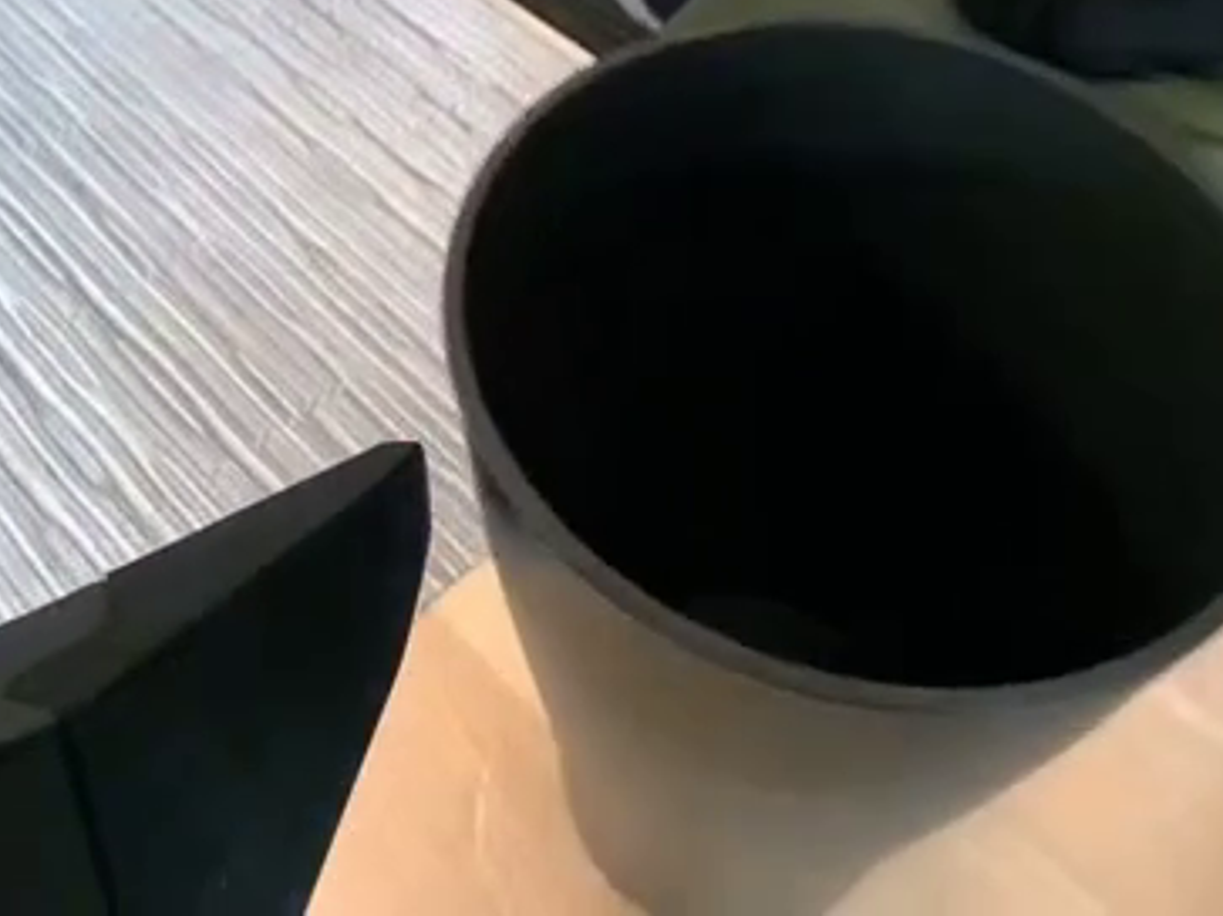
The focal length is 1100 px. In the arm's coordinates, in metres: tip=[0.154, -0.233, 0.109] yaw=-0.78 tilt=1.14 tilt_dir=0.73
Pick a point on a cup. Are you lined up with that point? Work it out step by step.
Cup: at (881, 446)
Going straight down, the gripper lands at: (730, 885)
Gap right in the image ~ 0.010 m
Gap up in the image ~ 0.025 m
Image right, in the arm's axes = (cos(yaw), sin(yaw)) = (cos(-0.78), sin(-0.78)) = (0.711, -0.703)
Image up, in the arm's axes = (-sin(yaw), cos(yaw)) = (0.703, 0.711)
Move = gap right * image right + gap up * image up = 0.010 * (0.711, -0.703) + 0.025 * (0.703, 0.711) = (0.025, 0.011) m
New position = tip + move = (0.154, -0.233) + (0.025, 0.011) = (0.179, -0.222) m
Length of the move = sqrt(0.025**2 + 0.011**2) = 0.027 m
Lined up (within 0.02 m)? 0.027 >= 0.02, so no
